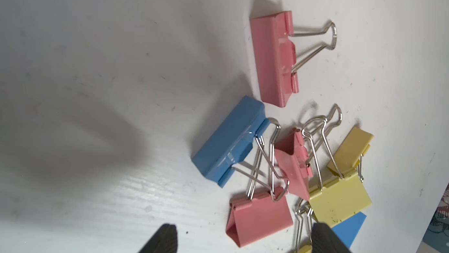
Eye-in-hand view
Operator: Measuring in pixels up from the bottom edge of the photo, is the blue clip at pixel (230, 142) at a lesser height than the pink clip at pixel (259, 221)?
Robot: no
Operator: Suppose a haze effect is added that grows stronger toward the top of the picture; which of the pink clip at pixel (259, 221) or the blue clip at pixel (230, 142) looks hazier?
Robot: the blue clip
